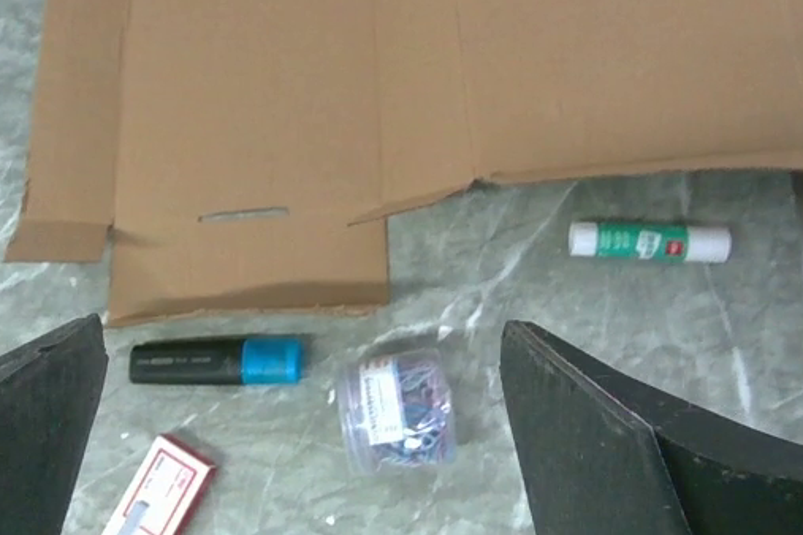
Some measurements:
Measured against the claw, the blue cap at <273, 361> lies left.
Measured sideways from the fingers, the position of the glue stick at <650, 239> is 181 mm to the right.
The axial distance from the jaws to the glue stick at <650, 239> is 163 mm.
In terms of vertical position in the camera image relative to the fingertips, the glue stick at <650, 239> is further up.
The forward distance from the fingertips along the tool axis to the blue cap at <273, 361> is 121 mm.
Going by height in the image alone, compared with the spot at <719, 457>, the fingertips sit higher.
